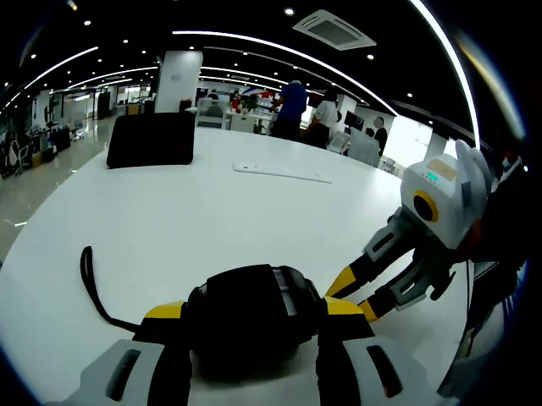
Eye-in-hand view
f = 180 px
Give a pixel on any case, and its distance along the optical axis in centimetres. Don't guess: give 'null' if it isn't shown.
column 252, row 292, 7.5 centimetres
